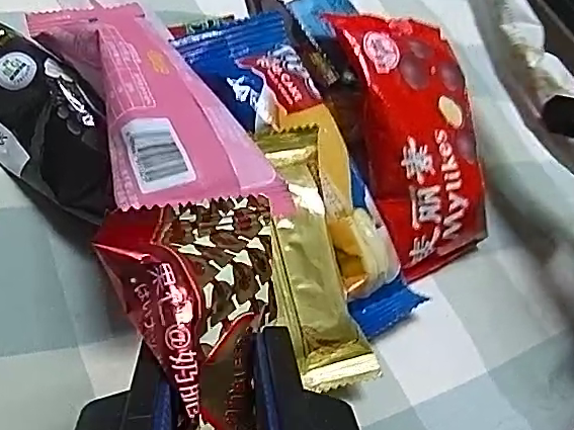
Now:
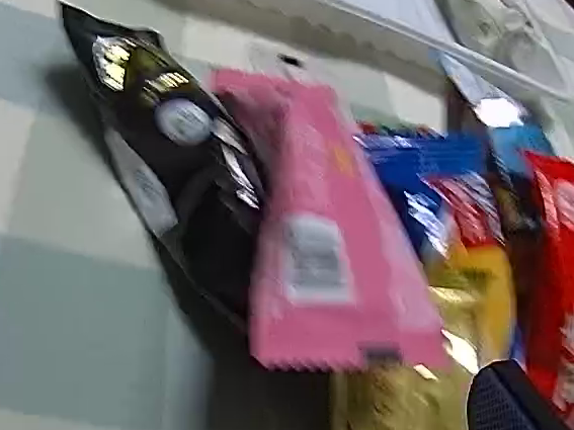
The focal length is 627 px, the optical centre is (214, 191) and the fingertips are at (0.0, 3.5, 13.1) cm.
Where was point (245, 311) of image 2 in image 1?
[109, 213]
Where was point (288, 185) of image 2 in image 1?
[117, 98]
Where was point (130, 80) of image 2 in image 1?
out of view
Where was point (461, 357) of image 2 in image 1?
[308, 203]
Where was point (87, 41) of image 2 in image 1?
out of view
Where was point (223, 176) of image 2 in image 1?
[61, 107]
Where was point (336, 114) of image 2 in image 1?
[146, 26]
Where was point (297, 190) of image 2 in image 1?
[126, 101]
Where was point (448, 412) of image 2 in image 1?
[313, 252]
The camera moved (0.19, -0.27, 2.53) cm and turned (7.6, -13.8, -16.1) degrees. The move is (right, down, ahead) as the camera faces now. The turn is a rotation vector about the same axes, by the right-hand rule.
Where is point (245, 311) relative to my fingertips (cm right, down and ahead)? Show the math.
Match in image 1: (109, 213)
Lens distortion: too large to triangulate
Depth ≈ 18.8 cm
Right of the camera = (x - centre x) × depth / focal length = (245 - 214) × 18.8 / 627 = 0.9 cm
Down from the camera = (y - centre y) × depth / focal length = (311 - 191) × 18.8 / 627 = 3.6 cm
From the fingertips = (right, down, depth) - fingertips = (0.9, 3.6, 18.8) - (0.0, 3.5, 13.1) = (0.9, 0.1, 5.7) cm
If I closed now, would that point be between the fingertips? no
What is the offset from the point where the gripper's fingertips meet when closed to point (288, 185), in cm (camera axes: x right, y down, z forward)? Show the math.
Match in image 1: (117, 98)
Lens distortion: small
Without the rotation = (117, 98) rotated by (-7.6, 13.8, 16.1) degrees = (285, 180)
Parallax in y = 180 - 185 = -5 px, too small to triangulate
Depth ≈ 17.4 cm
Right of the camera = (x - centre x) × depth / focal length = (288 - 214) × 17.4 / 627 = 2.1 cm
Down from the camera = (y - centre y) × depth / focal length = (185 - 191) × 17.4 / 627 = -0.2 cm
From the fingertips = (right, down, depth) - fingertips = (2.1, -0.2, 17.4) - (0.0, 3.5, 13.1) = (2.1, -3.7, 4.3) cm
If I closed now, would that point be between the fingertips? no
